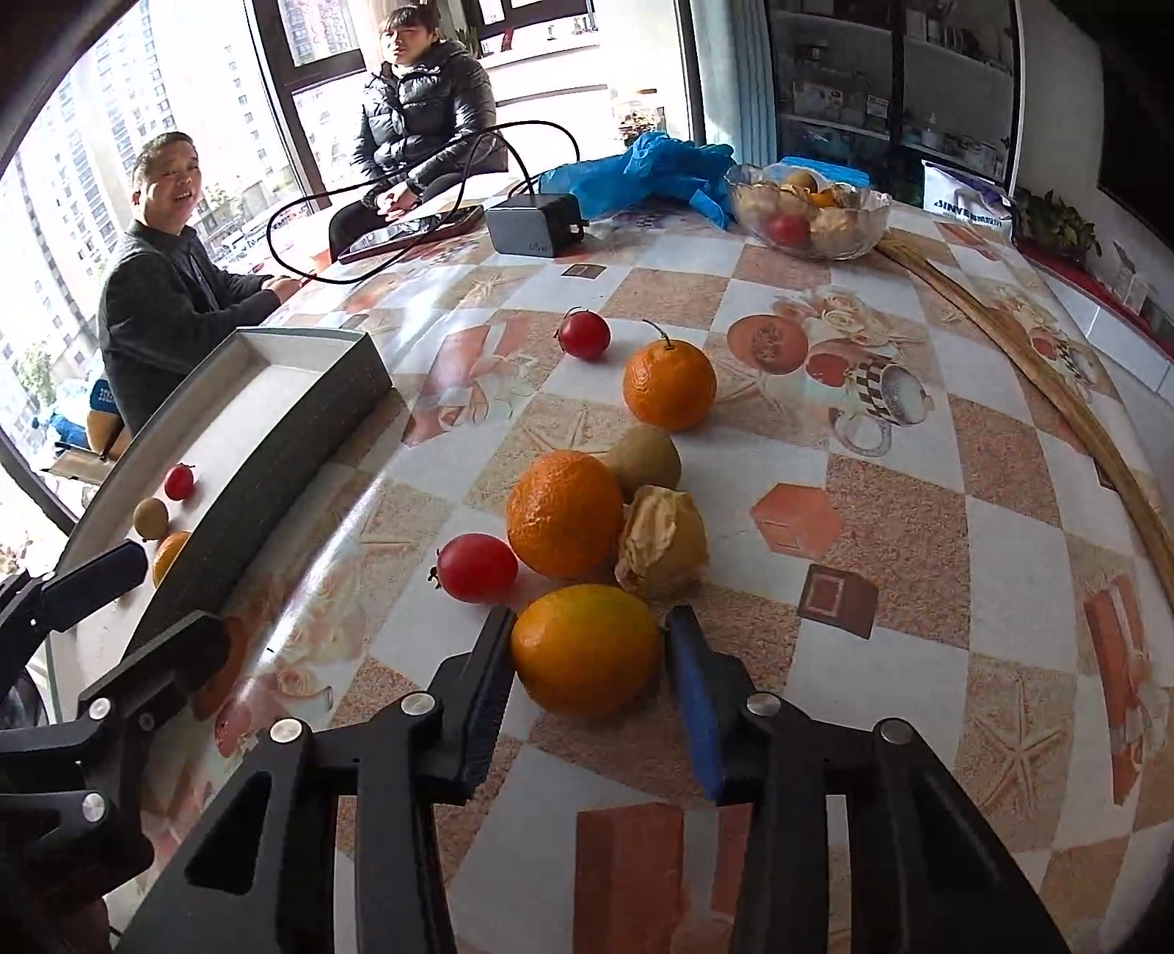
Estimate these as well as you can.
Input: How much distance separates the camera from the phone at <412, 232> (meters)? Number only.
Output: 0.386
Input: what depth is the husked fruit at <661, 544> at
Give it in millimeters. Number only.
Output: 118
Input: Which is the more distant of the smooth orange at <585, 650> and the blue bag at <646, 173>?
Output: blue bag
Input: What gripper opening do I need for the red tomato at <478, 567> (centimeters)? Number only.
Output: 2.5
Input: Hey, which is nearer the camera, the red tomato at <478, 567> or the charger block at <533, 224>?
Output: red tomato
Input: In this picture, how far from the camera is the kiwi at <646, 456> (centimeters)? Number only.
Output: 13.9
